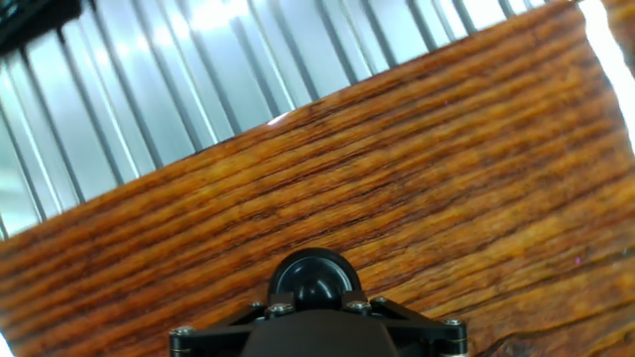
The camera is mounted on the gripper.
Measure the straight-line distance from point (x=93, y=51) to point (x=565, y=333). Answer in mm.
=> around 512 millimetres
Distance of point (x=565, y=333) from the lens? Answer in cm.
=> around 41 centimetres
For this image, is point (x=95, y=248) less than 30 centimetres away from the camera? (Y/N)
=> N
